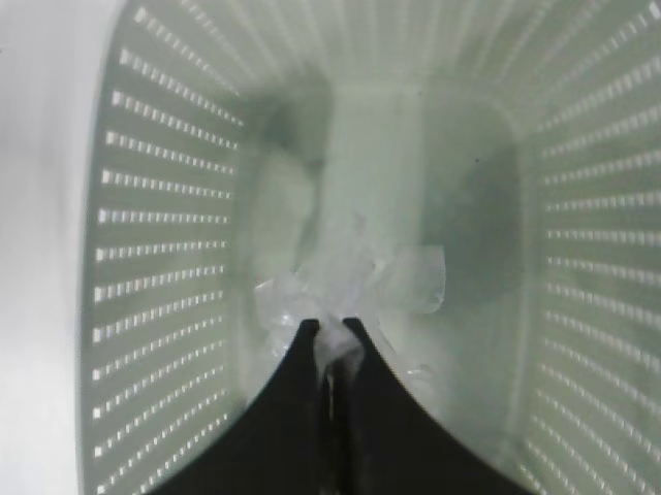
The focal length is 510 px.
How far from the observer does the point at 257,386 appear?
0.222 m

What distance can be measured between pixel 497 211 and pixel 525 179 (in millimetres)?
17

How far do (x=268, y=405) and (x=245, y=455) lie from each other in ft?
0.045

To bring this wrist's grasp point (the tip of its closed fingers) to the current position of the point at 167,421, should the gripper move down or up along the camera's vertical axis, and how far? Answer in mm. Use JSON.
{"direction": "down", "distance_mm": 44}

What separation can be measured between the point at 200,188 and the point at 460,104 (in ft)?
0.363

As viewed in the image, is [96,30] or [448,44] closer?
[448,44]

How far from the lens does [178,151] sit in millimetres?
192

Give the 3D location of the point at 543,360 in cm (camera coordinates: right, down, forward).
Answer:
(8.2, 5.1, 19.8)

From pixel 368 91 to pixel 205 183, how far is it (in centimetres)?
7.7

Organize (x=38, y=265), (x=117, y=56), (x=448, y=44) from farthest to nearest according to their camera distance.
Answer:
(x=38, y=265), (x=448, y=44), (x=117, y=56)

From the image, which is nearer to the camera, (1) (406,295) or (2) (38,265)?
(1) (406,295)

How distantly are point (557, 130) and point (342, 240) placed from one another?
3.68 inches

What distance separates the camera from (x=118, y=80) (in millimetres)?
165

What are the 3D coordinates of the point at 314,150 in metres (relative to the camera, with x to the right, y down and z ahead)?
(-0.008, -0.033, 0.216)

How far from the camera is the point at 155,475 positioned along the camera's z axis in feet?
0.561

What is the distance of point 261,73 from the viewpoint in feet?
0.675

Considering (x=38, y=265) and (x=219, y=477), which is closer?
(x=219, y=477)

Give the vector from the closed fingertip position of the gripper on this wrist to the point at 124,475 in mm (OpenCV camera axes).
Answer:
(-63, 51, 37)

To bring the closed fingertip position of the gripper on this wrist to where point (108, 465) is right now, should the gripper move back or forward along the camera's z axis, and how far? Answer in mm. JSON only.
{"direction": "forward", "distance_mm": 31}

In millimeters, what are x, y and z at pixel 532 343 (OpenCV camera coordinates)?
(79, 46, 203)

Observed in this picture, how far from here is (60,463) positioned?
24.0 centimetres

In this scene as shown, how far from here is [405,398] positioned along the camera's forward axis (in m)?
0.083

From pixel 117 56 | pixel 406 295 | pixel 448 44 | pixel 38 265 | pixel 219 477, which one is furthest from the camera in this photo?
pixel 38 265

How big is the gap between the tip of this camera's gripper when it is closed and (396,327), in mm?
99

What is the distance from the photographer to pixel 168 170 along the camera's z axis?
19.0cm

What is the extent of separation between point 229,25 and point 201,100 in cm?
3.0

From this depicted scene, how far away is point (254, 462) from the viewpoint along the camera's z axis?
0.066 meters
